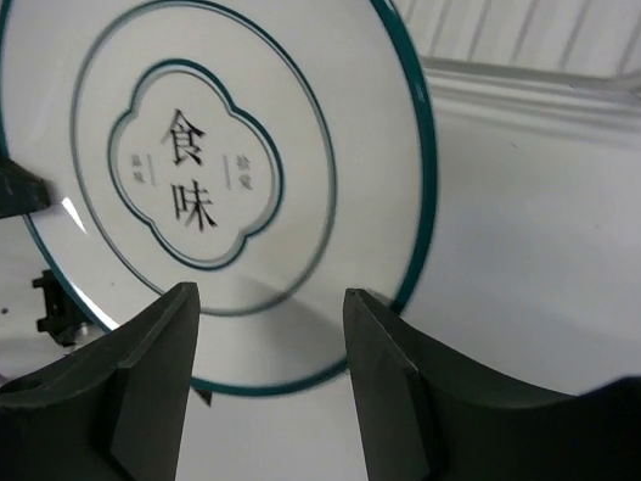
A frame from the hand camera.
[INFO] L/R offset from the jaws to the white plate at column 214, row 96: Left: 16 millimeters
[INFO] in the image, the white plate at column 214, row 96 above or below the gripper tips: Above
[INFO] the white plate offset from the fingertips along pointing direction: 47 millimeters
